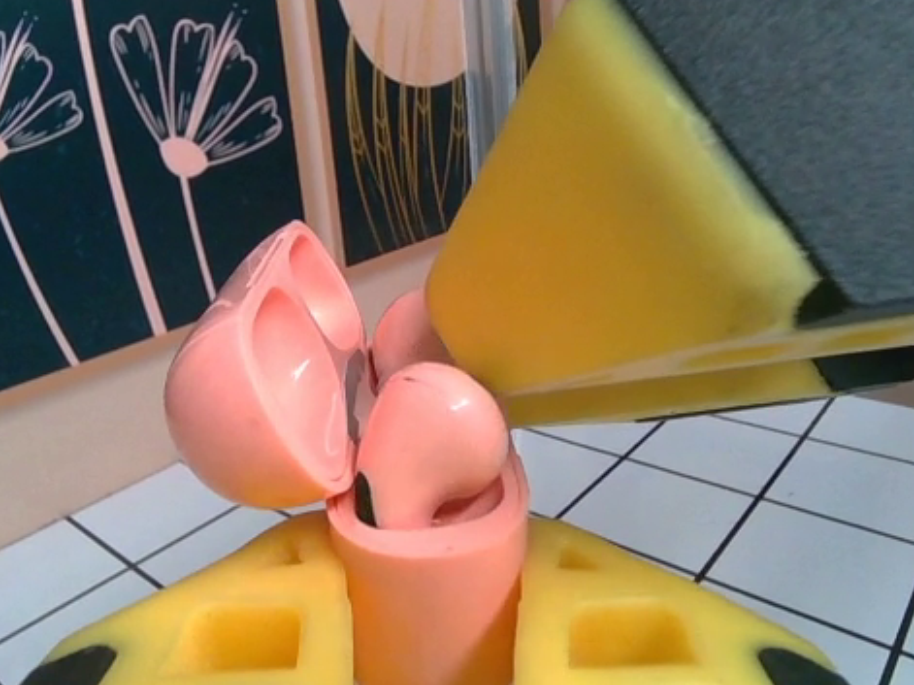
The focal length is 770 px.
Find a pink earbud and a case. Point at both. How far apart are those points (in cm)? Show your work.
Pink earbud: at (425, 437), depth ≈ 7.4 cm
Case: at (435, 592), depth ≈ 7.1 cm
Offset in the image plane ≈ 1.4 cm
Depth offset = 7.4 − 7.1 = 0.3 cm
Straight-line distance = √(offset in the image plane² + depth offset²) = √(1.4² + 0.3²) = 1.4 cm
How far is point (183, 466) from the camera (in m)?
0.632
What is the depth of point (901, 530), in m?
0.473
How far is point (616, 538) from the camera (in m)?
0.491
